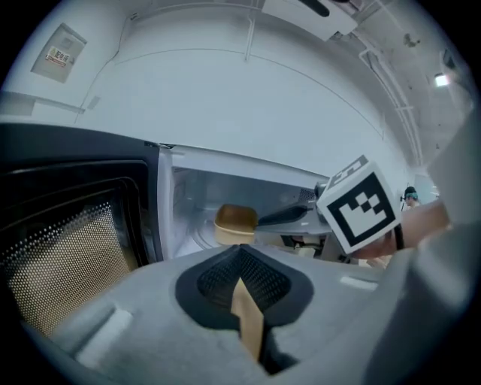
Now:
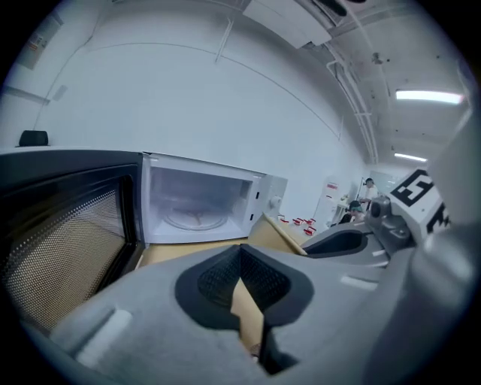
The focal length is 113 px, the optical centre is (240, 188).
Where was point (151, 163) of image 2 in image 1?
[173, 161]
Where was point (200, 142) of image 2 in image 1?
[236, 144]
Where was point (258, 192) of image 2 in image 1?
hidden
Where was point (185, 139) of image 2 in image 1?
[220, 142]
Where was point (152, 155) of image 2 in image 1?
[176, 149]
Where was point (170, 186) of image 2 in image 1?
[203, 192]
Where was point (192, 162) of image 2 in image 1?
[237, 160]
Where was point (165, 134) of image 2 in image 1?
[199, 137]
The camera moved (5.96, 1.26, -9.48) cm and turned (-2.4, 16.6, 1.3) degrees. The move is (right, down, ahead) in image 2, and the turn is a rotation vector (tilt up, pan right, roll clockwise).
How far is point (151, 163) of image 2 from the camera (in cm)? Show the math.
Match in image 1: (173, 161)
Lens distortion: too large to triangulate
Depth by eye ≈ 20.3 cm
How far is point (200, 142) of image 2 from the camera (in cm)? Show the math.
Match in image 1: (236, 144)
Lens distortion: small
Corrected for the turn = (236, 144) rotated by (2.4, -16.6, -1.3) degrees = (200, 136)
Parallax in y = 136 - 142 = -6 px, too small to triangulate
Depth by eye ≈ 95.3 cm
